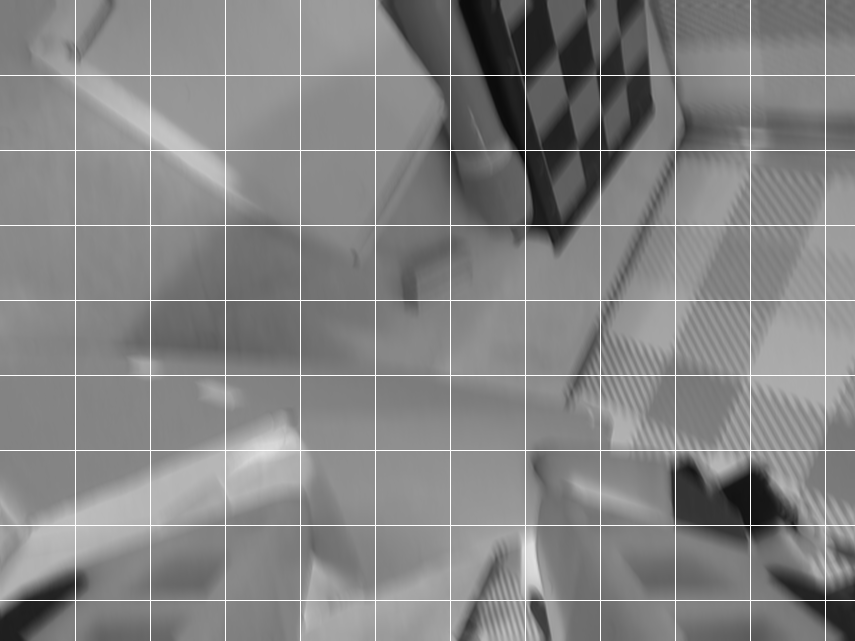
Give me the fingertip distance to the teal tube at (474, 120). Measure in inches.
Distance from the fingertips to the teal tube at (474, 120): 11.0 in.

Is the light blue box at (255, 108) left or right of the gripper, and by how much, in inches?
Seen from the wrist camera, the light blue box at (255, 108) is offset from the fingertips by 2.6 in left.

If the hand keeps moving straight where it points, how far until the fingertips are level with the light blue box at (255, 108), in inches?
The light blue box at (255, 108) lies ahead of the gripper tips, along the gripper axis, by 6.2 in.

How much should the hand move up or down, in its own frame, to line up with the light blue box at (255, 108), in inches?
Measured in the wrist cam image, the light blue box at (255, 108)'s vertical distance from the end effector's aim line is 2.3 in up.

